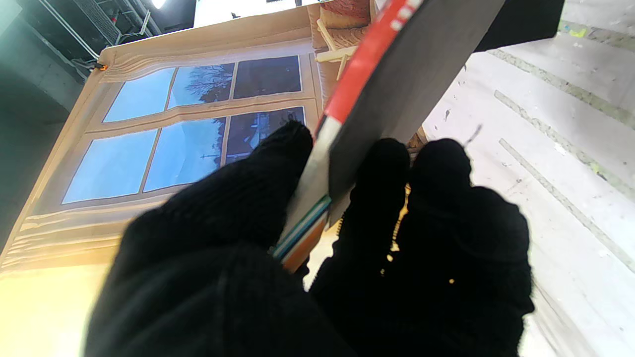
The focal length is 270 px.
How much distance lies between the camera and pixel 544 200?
263mm

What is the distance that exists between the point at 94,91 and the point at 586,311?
1.30m

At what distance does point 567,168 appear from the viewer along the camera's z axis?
23.2cm

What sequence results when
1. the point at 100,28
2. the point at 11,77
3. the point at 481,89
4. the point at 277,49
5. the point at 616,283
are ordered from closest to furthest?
the point at 616,283, the point at 481,89, the point at 277,49, the point at 11,77, the point at 100,28

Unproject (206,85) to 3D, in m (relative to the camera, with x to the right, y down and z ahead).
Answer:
(-0.366, -0.321, 0.901)

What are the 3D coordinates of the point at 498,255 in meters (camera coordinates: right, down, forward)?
(0.056, 0.023, 0.083)

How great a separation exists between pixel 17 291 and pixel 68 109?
8.910ft

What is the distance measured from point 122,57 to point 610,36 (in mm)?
1321

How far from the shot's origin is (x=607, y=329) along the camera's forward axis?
0.724ft

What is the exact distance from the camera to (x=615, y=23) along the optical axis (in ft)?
0.57

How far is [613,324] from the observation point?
215 millimetres

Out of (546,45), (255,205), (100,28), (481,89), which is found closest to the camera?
(255,205)

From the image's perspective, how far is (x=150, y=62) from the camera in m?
1.02

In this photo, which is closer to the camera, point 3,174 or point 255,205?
point 255,205

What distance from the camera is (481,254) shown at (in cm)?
8.4

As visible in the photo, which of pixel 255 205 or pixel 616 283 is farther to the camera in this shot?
pixel 616 283

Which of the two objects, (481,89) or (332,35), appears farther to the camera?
(332,35)

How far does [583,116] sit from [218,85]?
90.9 cm

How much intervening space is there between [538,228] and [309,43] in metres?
0.94

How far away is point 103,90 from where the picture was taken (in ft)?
3.06

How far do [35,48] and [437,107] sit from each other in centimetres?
330.1

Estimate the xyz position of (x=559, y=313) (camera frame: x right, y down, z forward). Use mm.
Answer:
(248, 135, 271)

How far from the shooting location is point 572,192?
231mm
